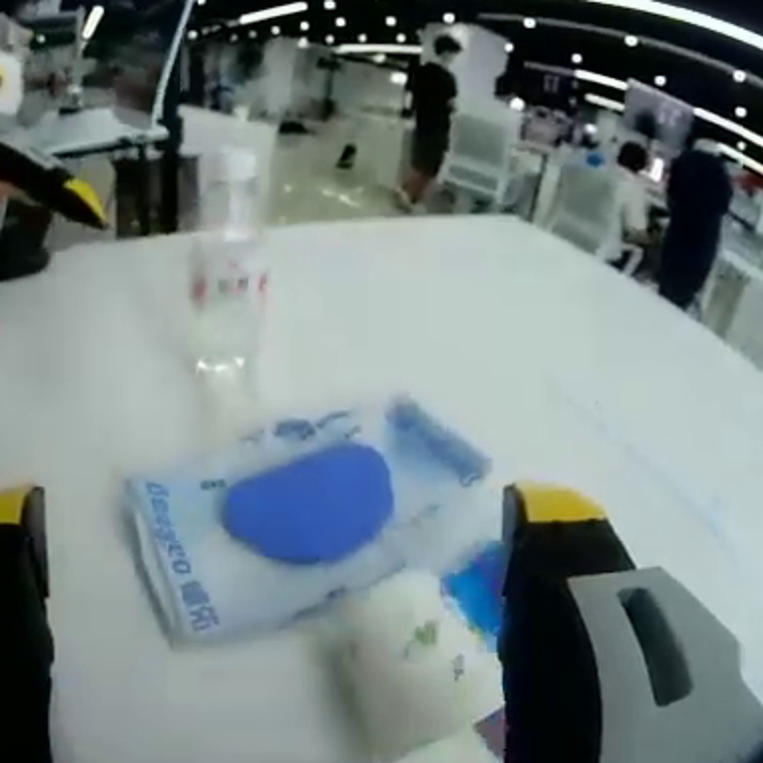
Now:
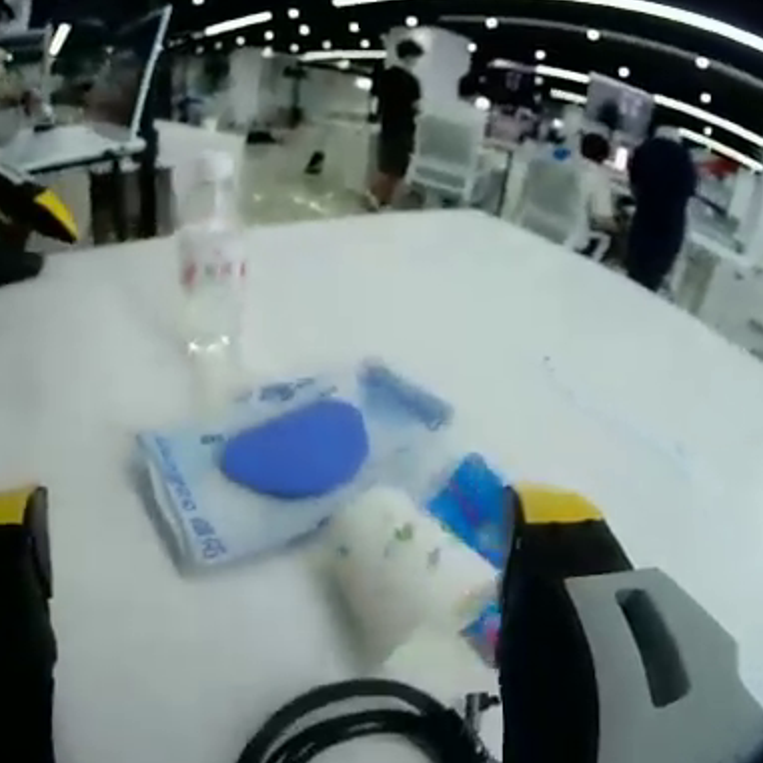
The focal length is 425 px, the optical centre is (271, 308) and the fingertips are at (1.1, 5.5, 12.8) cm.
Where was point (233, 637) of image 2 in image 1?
[222, 721]
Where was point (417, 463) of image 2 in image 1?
[446, 530]
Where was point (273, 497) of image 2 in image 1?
[279, 562]
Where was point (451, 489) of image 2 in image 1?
[481, 565]
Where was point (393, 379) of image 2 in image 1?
[424, 420]
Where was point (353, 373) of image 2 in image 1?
[381, 410]
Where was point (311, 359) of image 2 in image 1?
[335, 388]
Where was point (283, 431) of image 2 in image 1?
[297, 479]
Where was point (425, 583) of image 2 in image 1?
[444, 699]
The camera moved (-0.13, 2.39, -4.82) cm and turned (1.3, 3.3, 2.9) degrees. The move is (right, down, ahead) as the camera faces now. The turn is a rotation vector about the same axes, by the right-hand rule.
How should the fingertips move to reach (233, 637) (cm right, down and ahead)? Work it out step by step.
Same point in image 1: (222, 721)
Lens distortion: too large to triangulate
Depth ≈ 16.6 cm
Right of the camera ≈ -1.9 cm
Down from the camera ≈ 16.6 cm
From the fingertips = (right, down, depth) - fingertips = (-1.9, 16.6, 16.6) - (1.1, 5.5, 12.8) = (-3.0, 11.1, 3.8) cm
Between the fingers? no
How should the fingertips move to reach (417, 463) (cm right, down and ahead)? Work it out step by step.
Same point in image 1: (446, 530)
Lens distortion: too large to triangulate
Depth ≈ 26.9 cm
Right of the camera ≈ 10.2 cm
Down from the camera ≈ 10.8 cm
From the fingertips = (right, down, depth) - fingertips = (10.2, 10.8, 26.9) - (1.1, 5.5, 12.8) = (9.1, 5.3, 14.1) cm
Between the fingers? no
